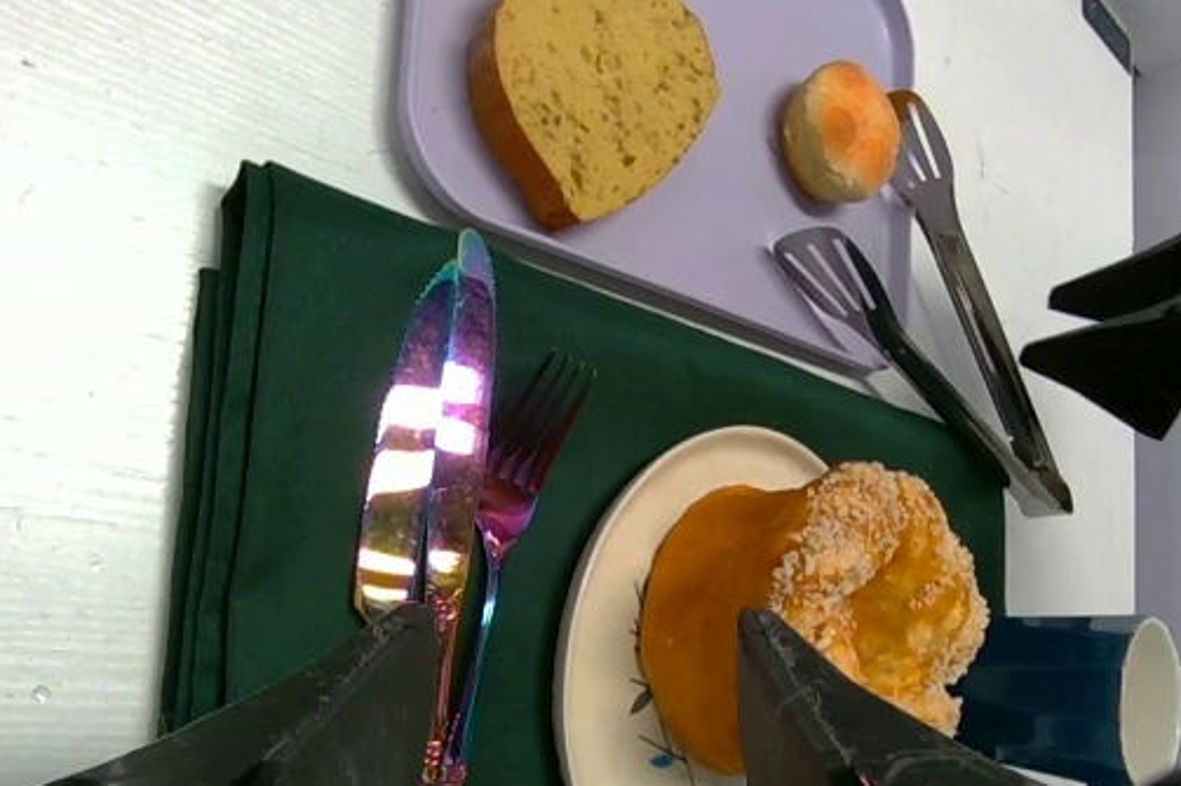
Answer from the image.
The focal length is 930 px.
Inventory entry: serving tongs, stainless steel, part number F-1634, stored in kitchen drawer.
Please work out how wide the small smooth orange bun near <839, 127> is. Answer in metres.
0.059

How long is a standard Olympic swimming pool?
A standard Olympic swimming pool is 50 metres long.

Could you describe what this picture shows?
A white table is set with baked goods on a tray and a plate, along with shiny cutlery on a green cloth, metal tongs and a dark blue cup.

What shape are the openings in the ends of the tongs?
Long, narrow slots

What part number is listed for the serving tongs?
F-1634

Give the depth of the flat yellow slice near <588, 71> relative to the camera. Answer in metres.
0.329

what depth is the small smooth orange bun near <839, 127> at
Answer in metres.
0.425

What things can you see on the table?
Tray, baked goods, tongs, cloth, knives, fork, plate, cup

